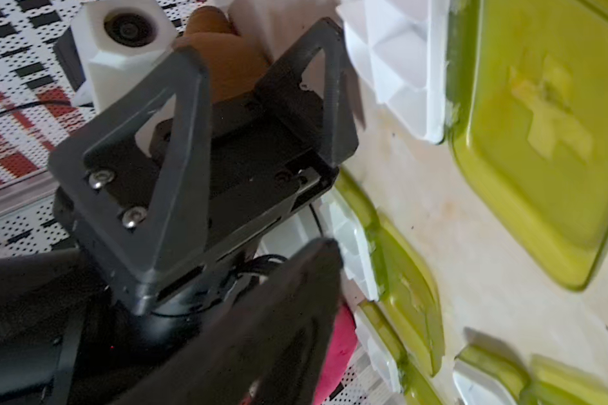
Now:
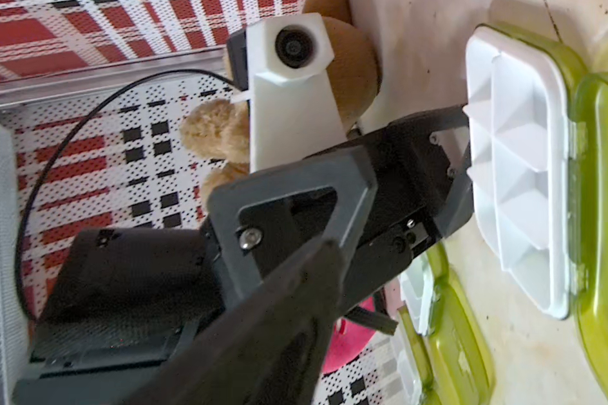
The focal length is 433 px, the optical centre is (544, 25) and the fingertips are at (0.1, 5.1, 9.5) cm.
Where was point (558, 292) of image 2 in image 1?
[433, 124]
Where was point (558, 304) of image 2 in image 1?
[434, 133]
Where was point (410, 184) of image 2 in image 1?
[288, 131]
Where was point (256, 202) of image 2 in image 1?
[99, 141]
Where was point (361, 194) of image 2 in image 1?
[196, 80]
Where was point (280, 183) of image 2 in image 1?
[119, 113]
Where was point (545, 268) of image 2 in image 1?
[421, 104]
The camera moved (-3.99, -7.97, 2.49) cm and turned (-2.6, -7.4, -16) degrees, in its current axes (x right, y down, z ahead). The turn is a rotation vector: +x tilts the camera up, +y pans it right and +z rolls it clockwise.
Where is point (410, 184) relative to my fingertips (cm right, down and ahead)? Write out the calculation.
Match in image 1: (288, 131)
Lens distortion: small
Corrected for the turn = (288, 131) rotated by (2.6, 7.4, 16) degrees = (344, 43)
Shift in y = 43 - 184 = -141 px
Pixels from centre = 43 - 25 = 18 px
Depth = (focal length · move down - pixels from centre · move ahead) / shift = (433 · (-7.97) - 18 · 2.49) / (-141) = (-3451.01 - 44.82) / (-141) = -3495.83 / (-141) = 24.8 cm
Right of the camera ≈ -7.7 cm
Down from the camera ≈ 8.5 cm
From the fingertips = (right, down, depth) - fingertips = (-7.7, 8.5, 24.8) - (0.1, 5.1, 9.5) = (-7.8, 3.4, 15.3) cm
Would the fingertips close on that exact spot? no
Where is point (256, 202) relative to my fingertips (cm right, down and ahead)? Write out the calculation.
Match in image 1: (99, 141)
Lens distortion: small
Corrected for the turn = (99, 141) rotated by (2.6, 7.4, 16) degrees = (192, 4)
Shift in y = 4 - 202 = -198 px
Pixels from centre = 4 - 25 = -21 px
Depth = (focal length · move down - pixels from centre · move ahead) / shift = (433 · (-7.97) - (-21) · 2.49) / (-198) = (-3451.01 - (-52.29)) / (-198) = -3398.72 / (-198) = 17.2 cm
Right of the camera ≈ -11.5 cm
Down from the camera ≈ 6.6 cm
From the fingertips = (right, down, depth) - fingertips = (-11.5, 6.6, 17.2) - (0.1, 5.1, 9.5) = (-11.6, 1.5, 7.7) cm
Would the fingertips close on that exact spot? no
